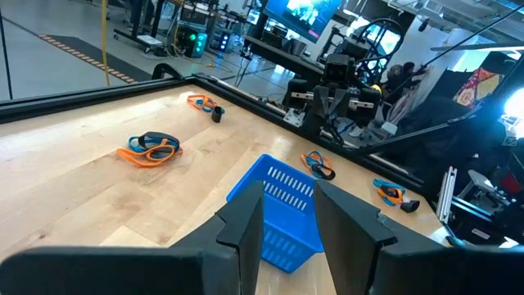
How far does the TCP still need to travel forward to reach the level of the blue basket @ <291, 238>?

That'd be 125 mm.

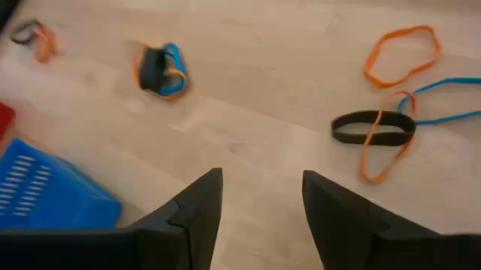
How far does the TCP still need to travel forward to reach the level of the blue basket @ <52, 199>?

That'd be 162 mm.

